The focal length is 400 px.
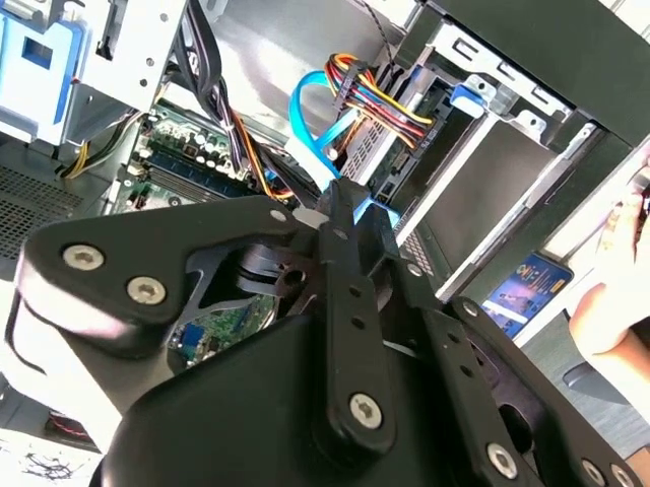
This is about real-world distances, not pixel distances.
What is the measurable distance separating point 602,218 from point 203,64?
43.0 centimetres

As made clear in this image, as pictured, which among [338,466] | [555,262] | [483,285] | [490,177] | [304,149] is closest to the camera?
[338,466]

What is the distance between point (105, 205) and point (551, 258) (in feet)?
1.578

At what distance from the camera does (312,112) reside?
356 mm

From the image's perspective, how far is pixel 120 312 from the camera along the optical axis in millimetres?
64

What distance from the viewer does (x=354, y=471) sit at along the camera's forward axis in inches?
2.40

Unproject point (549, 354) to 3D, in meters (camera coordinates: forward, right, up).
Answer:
(1.789, 1.015, -0.511)

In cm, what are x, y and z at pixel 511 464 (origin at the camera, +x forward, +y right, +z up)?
(6.6, 3.1, -3.7)

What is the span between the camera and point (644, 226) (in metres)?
0.390

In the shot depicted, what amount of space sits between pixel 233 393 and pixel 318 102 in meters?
0.323

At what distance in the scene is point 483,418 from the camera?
73mm

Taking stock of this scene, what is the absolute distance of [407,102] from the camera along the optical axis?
0.215 metres

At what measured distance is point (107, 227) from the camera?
7.8cm

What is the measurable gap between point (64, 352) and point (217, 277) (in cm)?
4.2

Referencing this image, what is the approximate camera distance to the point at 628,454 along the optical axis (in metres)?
2.225

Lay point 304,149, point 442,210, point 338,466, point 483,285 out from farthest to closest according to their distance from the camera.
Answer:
point 442,210
point 483,285
point 304,149
point 338,466

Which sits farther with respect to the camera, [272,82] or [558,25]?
[272,82]

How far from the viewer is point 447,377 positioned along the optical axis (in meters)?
0.080

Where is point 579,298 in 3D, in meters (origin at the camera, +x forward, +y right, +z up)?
(0.504, 0.323, -0.073)

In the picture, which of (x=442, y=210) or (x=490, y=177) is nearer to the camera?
(x=490, y=177)

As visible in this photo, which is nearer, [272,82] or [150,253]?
[150,253]

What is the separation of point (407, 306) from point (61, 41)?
0.176m
